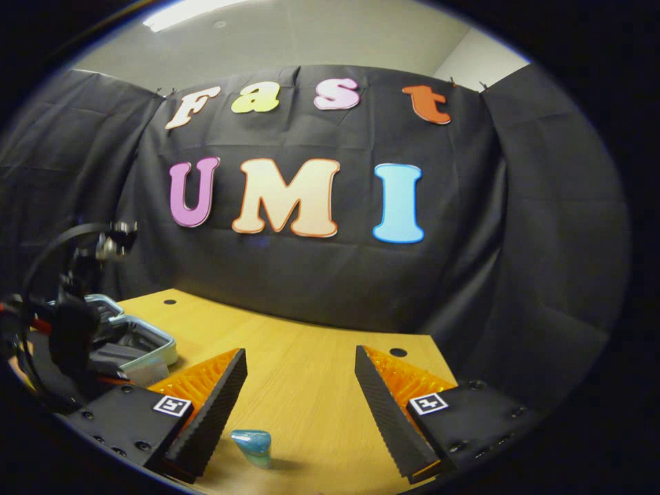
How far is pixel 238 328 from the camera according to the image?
1.892 feet

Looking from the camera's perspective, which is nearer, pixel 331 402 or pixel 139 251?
pixel 331 402

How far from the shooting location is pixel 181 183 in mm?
706

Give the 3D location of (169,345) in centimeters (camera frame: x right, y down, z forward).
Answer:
(-30.2, 21.5, 30.5)

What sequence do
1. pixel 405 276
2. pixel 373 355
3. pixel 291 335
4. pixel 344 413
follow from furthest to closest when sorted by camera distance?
pixel 405 276 > pixel 291 335 > pixel 344 413 > pixel 373 355

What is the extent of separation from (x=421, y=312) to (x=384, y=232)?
341mm

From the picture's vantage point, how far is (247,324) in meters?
0.61

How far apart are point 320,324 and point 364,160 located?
0.65 meters

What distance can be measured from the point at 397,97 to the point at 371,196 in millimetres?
542

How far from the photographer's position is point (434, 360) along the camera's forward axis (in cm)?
49.2

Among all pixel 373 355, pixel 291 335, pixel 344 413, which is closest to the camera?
pixel 373 355

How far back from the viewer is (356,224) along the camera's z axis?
0.70 metres

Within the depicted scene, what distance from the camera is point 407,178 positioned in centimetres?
69.5

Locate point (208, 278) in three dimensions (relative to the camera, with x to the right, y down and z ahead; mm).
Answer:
(-453, 130, 740)

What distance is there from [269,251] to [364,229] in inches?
12.68

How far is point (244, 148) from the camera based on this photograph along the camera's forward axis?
71.5 cm

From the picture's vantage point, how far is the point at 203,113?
743mm

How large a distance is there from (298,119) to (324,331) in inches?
34.42

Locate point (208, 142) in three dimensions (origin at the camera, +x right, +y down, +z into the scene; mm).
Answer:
(-483, -501, 724)

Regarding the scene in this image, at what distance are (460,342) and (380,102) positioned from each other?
1.13 metres

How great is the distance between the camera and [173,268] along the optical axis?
75.0 centimetres

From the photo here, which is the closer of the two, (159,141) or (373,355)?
(373,355)
